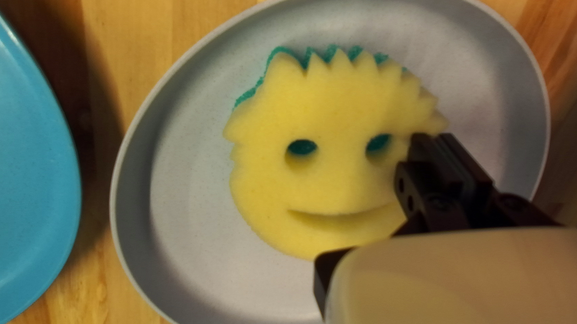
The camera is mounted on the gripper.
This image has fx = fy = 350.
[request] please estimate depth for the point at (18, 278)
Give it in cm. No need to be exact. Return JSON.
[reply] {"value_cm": 19}
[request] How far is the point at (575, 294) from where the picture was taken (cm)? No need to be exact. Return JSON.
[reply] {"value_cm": 6}
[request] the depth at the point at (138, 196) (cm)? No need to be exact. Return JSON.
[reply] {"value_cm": 18}
